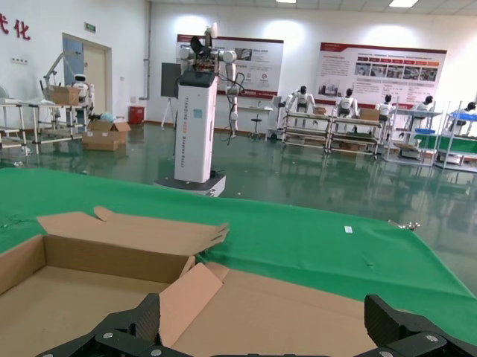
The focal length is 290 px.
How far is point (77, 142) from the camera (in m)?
4.957
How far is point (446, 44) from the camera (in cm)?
571.4
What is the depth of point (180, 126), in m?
2.521
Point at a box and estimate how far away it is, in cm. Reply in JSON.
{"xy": [103, 135], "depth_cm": 468.1}
